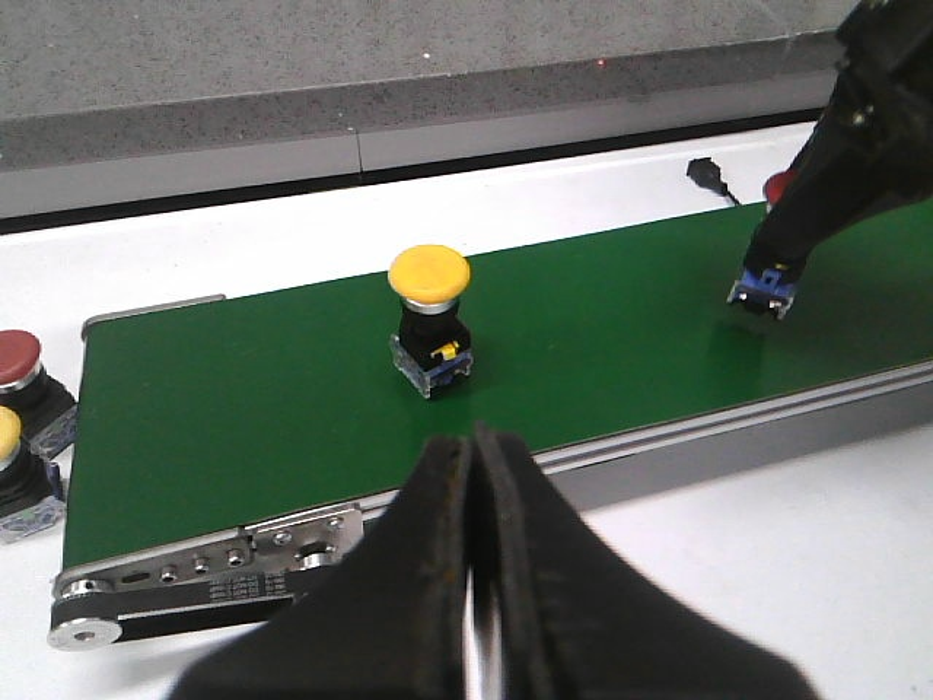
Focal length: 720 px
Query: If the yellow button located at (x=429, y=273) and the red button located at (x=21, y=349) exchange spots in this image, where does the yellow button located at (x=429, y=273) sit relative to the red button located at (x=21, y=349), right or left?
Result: left
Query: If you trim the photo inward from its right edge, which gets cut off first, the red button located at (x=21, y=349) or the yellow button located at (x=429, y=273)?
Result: the yellow button
